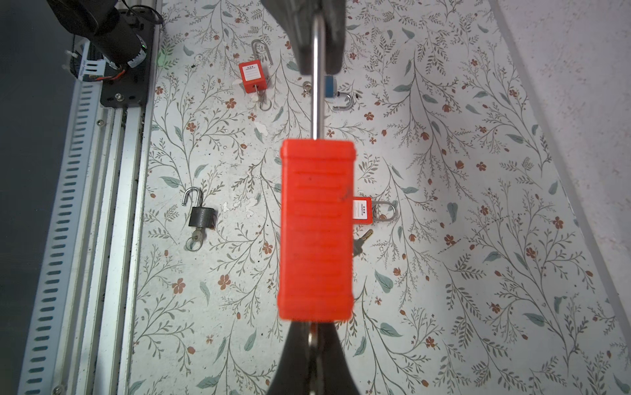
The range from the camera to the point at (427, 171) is 38.1 centimeters.
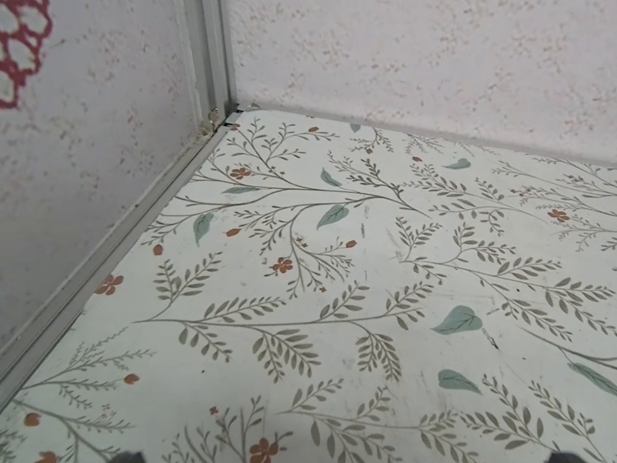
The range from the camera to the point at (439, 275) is 27.8 centimeters.
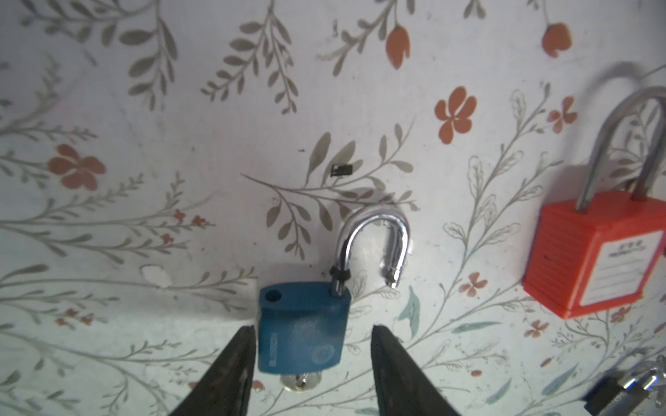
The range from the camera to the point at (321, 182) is 8.6 centimeters.
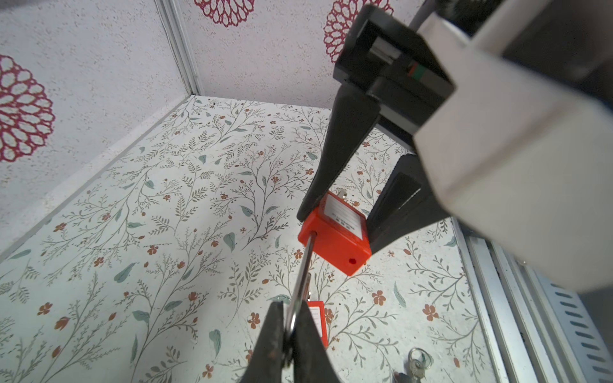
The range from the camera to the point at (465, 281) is 30.0 centimeters.
